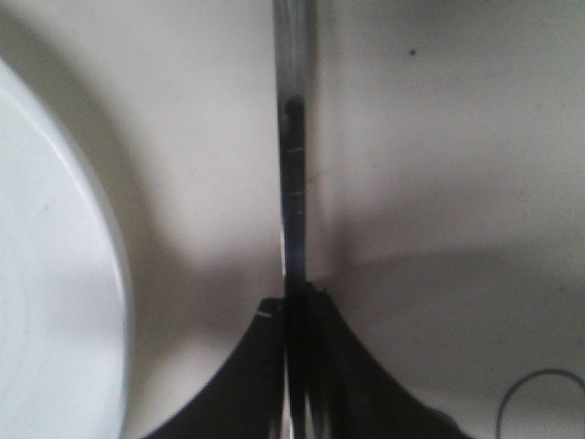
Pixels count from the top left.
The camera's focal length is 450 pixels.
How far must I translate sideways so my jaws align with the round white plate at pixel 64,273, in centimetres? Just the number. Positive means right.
-6.5
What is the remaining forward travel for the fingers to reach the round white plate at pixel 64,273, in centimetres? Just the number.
1.2
